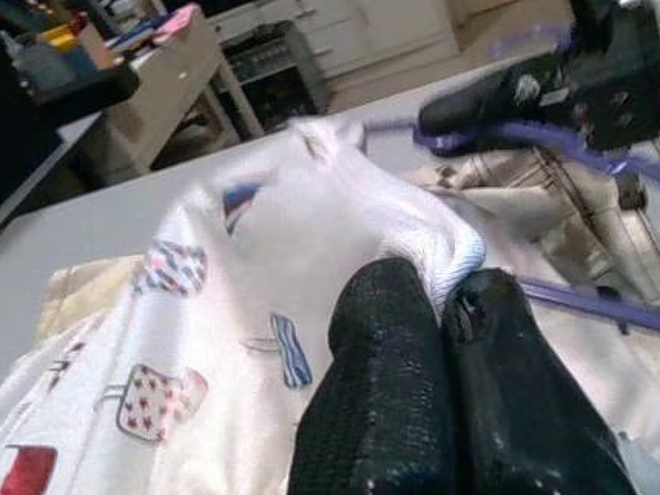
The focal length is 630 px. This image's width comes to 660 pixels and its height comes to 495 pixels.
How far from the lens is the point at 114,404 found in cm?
32.2

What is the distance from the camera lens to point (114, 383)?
0.332 meters

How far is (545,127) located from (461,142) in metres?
0.037

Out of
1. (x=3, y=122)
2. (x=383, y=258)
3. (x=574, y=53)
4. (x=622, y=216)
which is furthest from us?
(x=3, y=122)

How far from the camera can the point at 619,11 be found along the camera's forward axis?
0.751 ft

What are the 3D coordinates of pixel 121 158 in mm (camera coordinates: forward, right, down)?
(1084, -350, -150)

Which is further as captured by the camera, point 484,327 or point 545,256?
point 545,256

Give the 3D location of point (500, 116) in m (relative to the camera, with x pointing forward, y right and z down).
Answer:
(0.264, 0.073, -0.056)

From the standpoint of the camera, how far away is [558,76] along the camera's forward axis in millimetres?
248

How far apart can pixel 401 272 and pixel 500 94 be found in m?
0.198

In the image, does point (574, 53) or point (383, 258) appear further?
point (574, 53)

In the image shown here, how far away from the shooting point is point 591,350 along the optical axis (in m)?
0.263

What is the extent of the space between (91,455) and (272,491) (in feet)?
0.344

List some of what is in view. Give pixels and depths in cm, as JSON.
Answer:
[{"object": "white fabric", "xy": [423, 242], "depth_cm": 9.5}]

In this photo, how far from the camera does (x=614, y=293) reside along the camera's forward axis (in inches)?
11.49

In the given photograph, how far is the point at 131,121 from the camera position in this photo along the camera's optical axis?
1102 millimetres

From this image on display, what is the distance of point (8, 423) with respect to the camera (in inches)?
15.16

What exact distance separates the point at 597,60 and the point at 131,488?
271 mm
